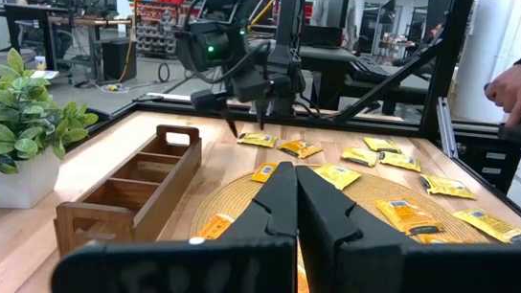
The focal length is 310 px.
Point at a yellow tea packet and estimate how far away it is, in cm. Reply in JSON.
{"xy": [438, 186], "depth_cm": 55.5}
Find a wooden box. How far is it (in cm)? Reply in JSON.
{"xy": [121, 212], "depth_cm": 29.8}
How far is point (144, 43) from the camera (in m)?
4.482
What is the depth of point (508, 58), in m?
3.256
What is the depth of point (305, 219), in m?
0.083
